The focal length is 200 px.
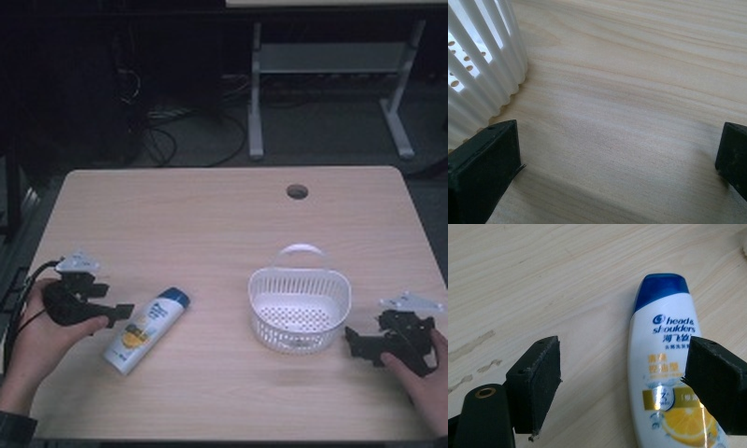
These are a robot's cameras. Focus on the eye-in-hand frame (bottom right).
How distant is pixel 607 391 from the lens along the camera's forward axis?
16.4 centimetres

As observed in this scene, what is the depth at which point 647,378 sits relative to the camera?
14.0 cm

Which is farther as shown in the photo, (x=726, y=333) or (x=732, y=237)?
(x=732, y=237)

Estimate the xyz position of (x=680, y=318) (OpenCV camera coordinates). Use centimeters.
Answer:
(6.3, -1.3, 15.2)

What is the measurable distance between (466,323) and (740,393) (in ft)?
0.650

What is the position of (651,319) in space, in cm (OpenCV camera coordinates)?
(4.1, -1.3, 15.4)

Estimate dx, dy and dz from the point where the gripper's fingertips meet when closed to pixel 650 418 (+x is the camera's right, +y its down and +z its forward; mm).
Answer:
(20, 46, 17)

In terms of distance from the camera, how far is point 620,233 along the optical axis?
23.5 centimetres

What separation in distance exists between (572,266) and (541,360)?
155mm

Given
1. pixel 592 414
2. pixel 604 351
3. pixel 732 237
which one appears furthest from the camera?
pixel 732 237

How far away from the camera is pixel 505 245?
215 millimetres

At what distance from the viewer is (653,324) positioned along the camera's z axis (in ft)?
0.500

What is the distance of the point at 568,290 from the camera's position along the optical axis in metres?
0.198

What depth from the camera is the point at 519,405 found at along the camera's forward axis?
70 millimetres

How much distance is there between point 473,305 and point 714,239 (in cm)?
27.9

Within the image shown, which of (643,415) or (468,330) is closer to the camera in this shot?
(643,415)

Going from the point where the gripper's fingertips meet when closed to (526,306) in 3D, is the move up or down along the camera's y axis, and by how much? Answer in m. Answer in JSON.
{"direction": "up", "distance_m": 0.034}

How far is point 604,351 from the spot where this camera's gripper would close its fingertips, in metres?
0.064

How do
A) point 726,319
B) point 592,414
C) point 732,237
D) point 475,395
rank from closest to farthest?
point 475,395, point 592,414, point 726,319, point 732,237

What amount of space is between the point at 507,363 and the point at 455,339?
0.160 ft

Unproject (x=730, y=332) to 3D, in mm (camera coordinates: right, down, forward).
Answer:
(131, -3, 193)

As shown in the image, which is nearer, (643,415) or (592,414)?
(643,415)

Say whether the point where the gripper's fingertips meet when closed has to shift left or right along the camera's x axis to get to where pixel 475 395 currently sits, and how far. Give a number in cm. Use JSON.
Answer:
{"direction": "left", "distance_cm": 5.3}

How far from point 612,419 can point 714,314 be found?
145 mm

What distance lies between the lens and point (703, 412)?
0.125 metres

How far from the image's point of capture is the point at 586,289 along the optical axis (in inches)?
7.90

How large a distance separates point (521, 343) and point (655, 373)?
11.2cm
